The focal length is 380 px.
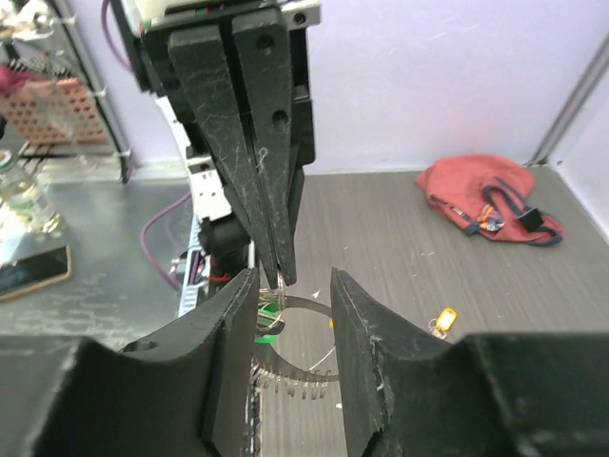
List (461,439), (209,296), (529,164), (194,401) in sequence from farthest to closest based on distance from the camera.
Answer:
(529,164), (209,296), (194,401), (461,439)

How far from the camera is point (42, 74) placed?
2.456ft

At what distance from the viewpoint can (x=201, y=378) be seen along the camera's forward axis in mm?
63

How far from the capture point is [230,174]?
176 millimetres

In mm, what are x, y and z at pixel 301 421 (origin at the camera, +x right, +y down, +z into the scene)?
(3, 267, 527)

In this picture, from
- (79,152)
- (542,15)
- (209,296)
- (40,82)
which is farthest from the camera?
(79,152)

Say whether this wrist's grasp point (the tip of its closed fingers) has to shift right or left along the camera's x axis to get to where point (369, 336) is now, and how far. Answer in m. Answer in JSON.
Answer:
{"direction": "right", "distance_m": 0.017}

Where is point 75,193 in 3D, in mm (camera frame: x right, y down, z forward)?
(-494, -86, 819)

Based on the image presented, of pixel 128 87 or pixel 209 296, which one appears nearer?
pixel 209 296

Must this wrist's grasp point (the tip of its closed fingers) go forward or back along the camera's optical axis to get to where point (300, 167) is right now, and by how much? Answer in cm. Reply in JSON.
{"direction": "forward", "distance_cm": 7.9}

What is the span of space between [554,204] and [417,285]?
1.323 ft

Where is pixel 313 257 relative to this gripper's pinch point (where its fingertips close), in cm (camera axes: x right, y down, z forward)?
(2.9, 2.9, 56.3)

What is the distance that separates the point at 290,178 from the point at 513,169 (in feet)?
2.623

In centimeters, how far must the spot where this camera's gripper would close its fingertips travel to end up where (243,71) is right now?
8.9

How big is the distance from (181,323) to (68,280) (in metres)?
0.704

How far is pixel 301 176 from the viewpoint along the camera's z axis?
0.761ft

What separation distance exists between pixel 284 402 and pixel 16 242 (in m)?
0.611

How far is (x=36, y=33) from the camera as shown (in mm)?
626

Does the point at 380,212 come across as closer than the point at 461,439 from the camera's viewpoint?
No

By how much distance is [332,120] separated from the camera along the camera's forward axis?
83.2 centimetres

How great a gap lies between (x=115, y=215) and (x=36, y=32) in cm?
34.4

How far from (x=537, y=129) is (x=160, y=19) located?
0.975 meters

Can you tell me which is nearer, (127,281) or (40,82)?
(127,281)

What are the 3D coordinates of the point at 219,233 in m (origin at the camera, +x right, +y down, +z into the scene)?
(-0.122, 0.002, 0.569)

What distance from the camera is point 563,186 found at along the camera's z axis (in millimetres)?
851

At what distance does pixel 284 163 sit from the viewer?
17.8 centimetres

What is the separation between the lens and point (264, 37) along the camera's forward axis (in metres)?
0.152
